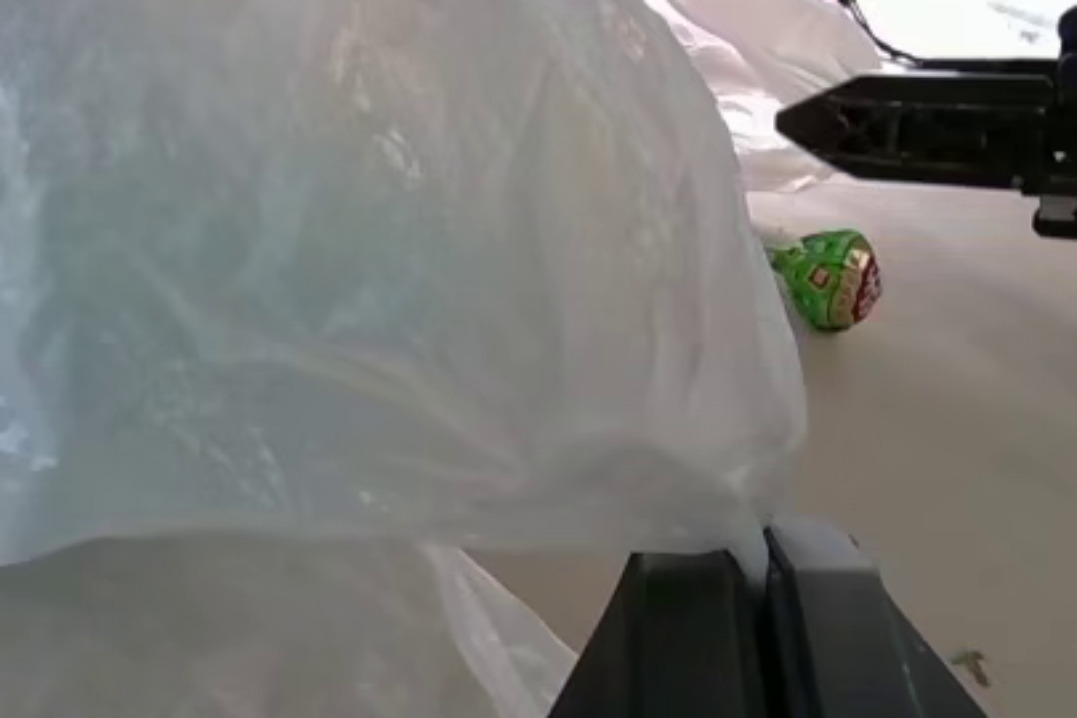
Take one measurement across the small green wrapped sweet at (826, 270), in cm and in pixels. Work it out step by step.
Physical size: about 2.5 cm
Edges: (814, 234), (846, 330)
Apparent size = sqrt((846 - 814)^2 + (330 - 234)^2) = 101 px
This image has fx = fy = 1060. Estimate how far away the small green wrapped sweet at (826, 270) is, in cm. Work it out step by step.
Depth = focal length * physical size / apparent size = 1060 * 2.5 / 101 = 26.2 cm
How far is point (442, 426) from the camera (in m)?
0.088
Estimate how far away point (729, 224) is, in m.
0.096
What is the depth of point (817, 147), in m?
0.295
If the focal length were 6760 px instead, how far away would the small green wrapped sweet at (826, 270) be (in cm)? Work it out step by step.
Depth = focal length * physical size / apparent size = 6760 * 2.5 / 101 = 167.3 cm
